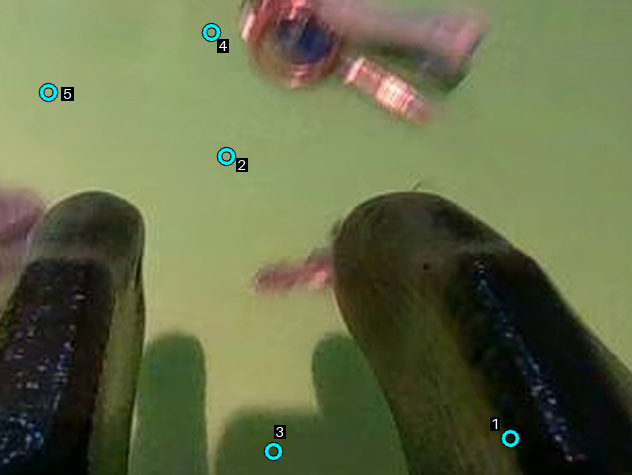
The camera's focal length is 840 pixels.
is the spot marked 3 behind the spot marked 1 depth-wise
Yep.

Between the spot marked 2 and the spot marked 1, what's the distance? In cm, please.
15.1 cm.

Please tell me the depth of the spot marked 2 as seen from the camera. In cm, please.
21.0 cm.

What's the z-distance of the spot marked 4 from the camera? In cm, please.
22.6 cm.

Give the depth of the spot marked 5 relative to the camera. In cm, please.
20.4 cm.

